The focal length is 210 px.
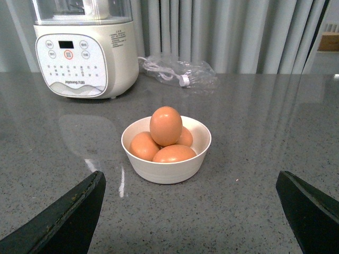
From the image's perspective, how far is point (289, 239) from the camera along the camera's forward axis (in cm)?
20.1

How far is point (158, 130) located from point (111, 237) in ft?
0.404

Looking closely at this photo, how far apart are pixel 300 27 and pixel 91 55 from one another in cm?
60.5

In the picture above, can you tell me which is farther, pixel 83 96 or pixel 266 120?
pixel 83 96

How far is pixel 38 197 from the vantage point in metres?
0.249

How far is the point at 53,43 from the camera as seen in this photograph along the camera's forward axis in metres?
0.408

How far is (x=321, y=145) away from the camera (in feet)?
1.100

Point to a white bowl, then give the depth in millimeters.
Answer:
(167, 169), 235 millimeters

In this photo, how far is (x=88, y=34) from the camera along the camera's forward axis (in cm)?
39.3

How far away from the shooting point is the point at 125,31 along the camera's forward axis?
0.448 meters

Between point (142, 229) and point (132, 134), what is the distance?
12.8 cm

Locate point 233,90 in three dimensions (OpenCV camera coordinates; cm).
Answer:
(16.8, -10.4, 55.9)

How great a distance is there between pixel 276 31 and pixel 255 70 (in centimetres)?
12.8

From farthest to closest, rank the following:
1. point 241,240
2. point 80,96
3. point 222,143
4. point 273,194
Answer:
1. point 80,96
2. point 222,143
3. point 273,194
4. point 241,240

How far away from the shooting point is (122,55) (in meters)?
0.452

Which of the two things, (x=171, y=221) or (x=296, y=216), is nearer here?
(x=296, y=216)

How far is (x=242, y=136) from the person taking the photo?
36.1cm

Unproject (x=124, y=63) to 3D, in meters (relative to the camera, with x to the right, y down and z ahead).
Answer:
(-0.100, -0.146, 0.465)
